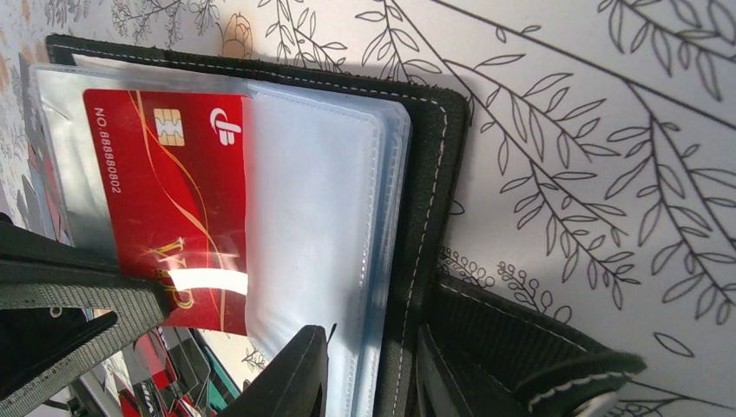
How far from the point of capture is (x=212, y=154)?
0.11 metres

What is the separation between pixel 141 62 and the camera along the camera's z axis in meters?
0.13

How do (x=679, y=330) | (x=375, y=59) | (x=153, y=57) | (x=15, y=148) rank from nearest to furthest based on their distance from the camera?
1. (x=679, y=330)
2. (x=375, y=59)
3. (x=153, y=57)
4. (x=15, y=148)

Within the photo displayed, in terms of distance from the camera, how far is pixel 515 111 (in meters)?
0.07

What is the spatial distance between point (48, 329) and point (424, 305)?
150 mm

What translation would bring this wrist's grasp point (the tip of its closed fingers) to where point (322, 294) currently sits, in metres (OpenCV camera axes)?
(-0.015, -0.012, 0.005)

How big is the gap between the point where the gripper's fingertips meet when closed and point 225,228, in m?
0.06

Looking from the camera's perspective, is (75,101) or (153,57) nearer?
(75,101)

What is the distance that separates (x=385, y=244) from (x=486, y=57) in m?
0.04

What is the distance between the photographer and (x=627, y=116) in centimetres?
6.0

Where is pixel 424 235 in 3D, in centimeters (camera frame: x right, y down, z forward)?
(1.2, 0.5, 8.4)

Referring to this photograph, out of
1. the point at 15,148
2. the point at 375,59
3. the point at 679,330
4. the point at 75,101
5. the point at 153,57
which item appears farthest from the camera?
the point at 15,148

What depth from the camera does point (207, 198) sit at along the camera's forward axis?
11.7 cm

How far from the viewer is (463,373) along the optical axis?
0.07 meters

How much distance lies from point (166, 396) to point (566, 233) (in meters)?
0.28

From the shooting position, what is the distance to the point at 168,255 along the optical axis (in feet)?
0.42

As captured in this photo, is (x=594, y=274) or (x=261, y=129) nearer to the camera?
(x=594, y=274)

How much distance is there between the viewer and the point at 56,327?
14.5cm

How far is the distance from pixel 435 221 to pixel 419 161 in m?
0.01

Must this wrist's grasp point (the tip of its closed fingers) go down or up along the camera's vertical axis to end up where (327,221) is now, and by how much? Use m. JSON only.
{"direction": "up", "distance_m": 0.032}

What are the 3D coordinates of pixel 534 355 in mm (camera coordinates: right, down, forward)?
(34, 30, 77)

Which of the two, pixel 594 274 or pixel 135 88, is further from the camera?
pixel 135 88

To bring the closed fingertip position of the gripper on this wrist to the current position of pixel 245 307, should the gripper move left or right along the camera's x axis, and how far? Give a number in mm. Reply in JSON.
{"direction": "left", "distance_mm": 46}

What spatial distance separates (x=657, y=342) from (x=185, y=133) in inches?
4.81

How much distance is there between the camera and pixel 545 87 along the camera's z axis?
0.219ft

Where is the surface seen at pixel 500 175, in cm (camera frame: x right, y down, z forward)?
(2.7, -0.7, 7.6)

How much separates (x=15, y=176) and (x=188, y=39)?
0.49 metres
